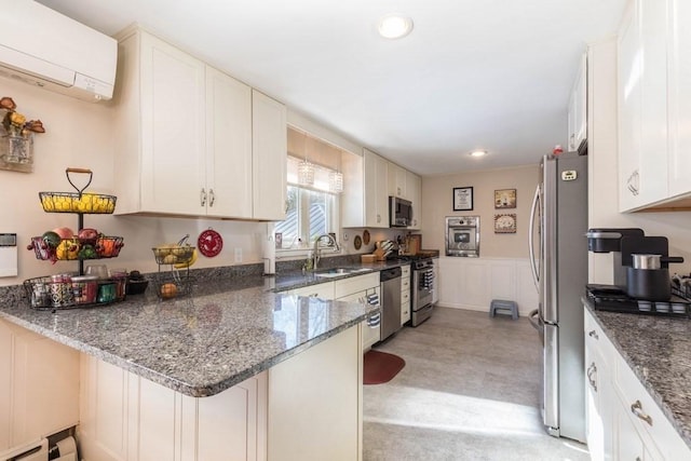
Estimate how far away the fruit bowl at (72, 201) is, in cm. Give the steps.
Opposite edges: (39, 201), (116, 203)
True size ~ 34.2 cm
Size in pixels = sqrt((116 - 39)**2 + (203 - 201)**2) = 77 px
Focal length ~ 320 px
Distance = focal length * true size / size in pixels = 320 * 34.2 / 77 = 142.1 cm
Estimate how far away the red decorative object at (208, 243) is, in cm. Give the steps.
Opposite edges: (209, 228), (209, 258)
True size ~ 21.9 cm
Size in pixels = 258 - 228 = 30 px
Distance = focal length * true size / size in pixels = 320 * 21.9 / 30 = 233.6 cm
